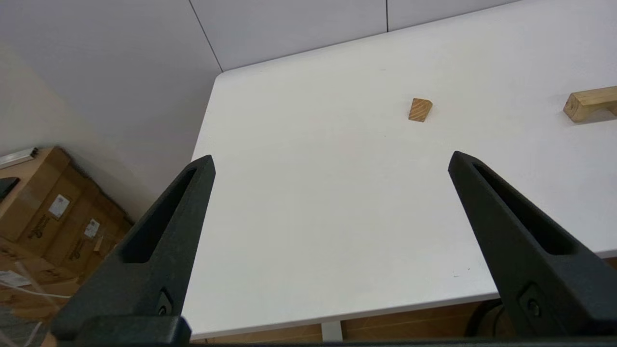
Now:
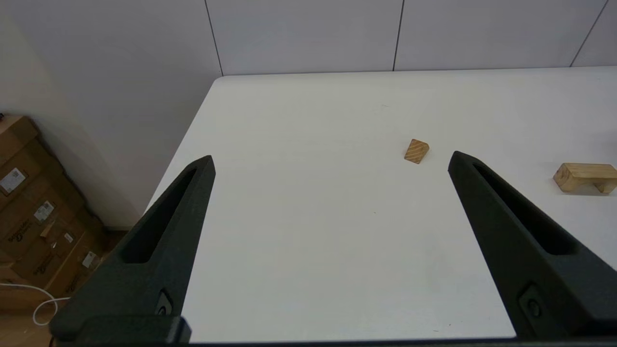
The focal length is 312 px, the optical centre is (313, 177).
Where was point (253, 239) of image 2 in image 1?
[276, 221]
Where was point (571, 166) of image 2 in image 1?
[580, 94]
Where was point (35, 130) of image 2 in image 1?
[67, 157]
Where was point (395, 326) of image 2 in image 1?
[417, 278]
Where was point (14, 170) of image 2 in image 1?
[59, 197]
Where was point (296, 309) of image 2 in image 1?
[324, 277]
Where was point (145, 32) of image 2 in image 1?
[141, 45]
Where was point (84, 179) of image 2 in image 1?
[119, 193]
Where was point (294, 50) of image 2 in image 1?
[284, 32]
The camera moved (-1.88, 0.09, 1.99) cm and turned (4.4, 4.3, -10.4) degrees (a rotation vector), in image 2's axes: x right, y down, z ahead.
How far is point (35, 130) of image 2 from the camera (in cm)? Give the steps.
Match in image 1: (67, 157)
Lens distortion: small
Corrected for the turn = (67, 157) rotated by (-4.4, -4.3, 10.4) degrees = (35, 132)
Parallax in y = 132 - 130 = 2 px, too small to triangulate
Depth by eye ≈ 93.4 cm
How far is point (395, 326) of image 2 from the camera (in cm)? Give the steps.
Match in image 1: (417, 278)
Lens distortion: small
Corrected for the turn = (417, 278) rotated by (-4.4, -4.3, 10.4) degrees = (372, 318)
Parallax in x = 372 - 395 = -23 px
Pixels from centre = 372 - 313 = 59 px
Depth = (focal length * move right - pixels from centre * move ahead) / parallax = (312 * (-1.88) - 59 * 1.99) / (-23) = (-586.56 - 117.41) / (-23) = -703.97 / (-23) = 30.6 cm
